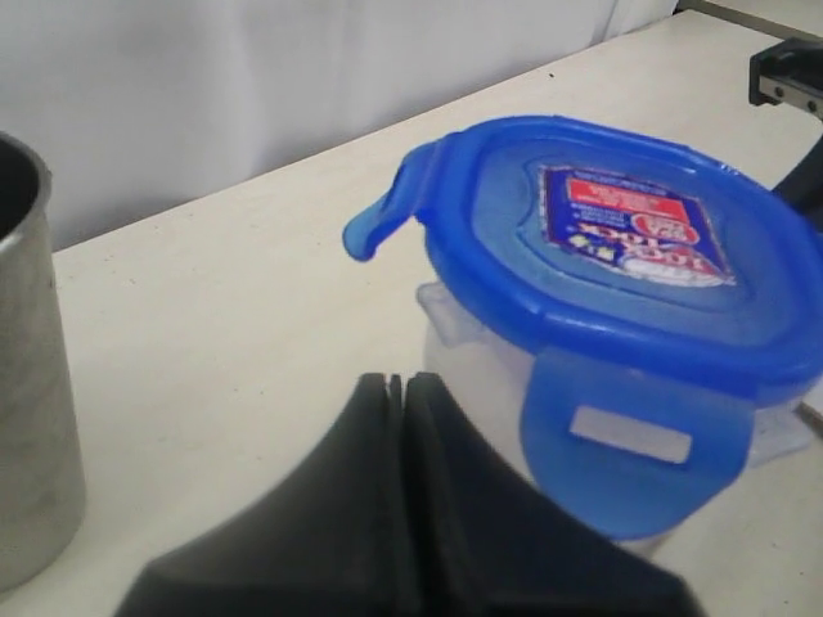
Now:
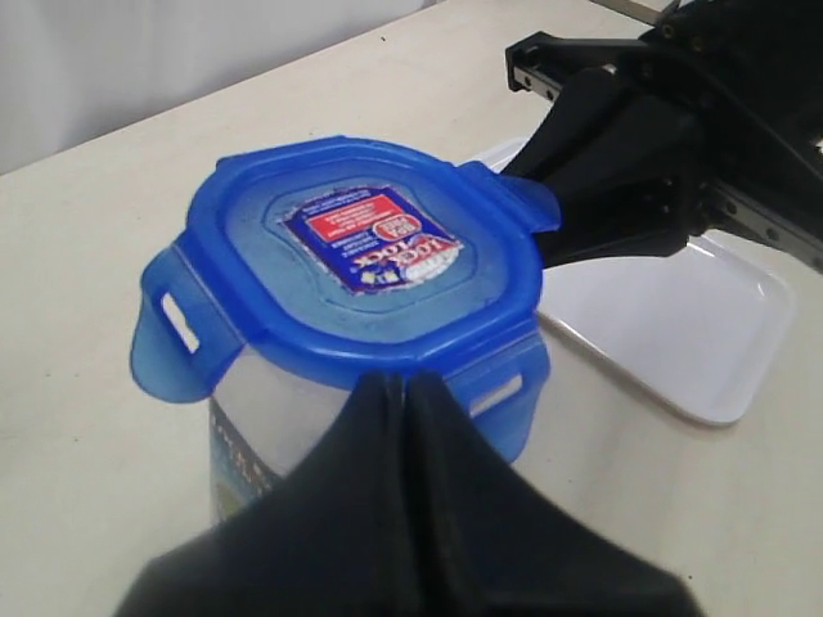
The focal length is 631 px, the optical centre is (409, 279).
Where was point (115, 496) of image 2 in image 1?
hidden
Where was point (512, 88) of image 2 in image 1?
[754, 101]
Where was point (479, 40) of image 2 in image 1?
[653, 75]
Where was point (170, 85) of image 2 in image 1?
[350, 119]
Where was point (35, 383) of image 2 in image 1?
[224, 397]
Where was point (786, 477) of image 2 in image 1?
out of view
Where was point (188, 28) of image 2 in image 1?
[371, 64]
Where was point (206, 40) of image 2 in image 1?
[386, 76]
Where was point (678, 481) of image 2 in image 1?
out of view
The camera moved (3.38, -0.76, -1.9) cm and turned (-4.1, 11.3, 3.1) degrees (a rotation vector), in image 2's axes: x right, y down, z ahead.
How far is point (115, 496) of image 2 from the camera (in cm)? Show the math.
In image 1: hidden, so can't triangulate
Estimated depth ≈ 27.3 cm
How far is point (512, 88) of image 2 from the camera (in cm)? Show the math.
In image 1: (754, 101)
Lens distortion: small
Without the rotation = (754, 101) rotated by (4.1, -11.3, -3.1) degrees = (602, 53)
Disparity in x = 602 − 512 = 90 px
Pixels from centre = 602 − 409 = 193 px
Depth = (focal length × move right − pixels from centre × move ahead) ÷ disparity = (631 × 3.38 − 193 × (-1.9)) ÷ 90 = (2132.78 − (-366.7)) ÷ 90 = 2499.48 ÷ 90 = 27.8 cm
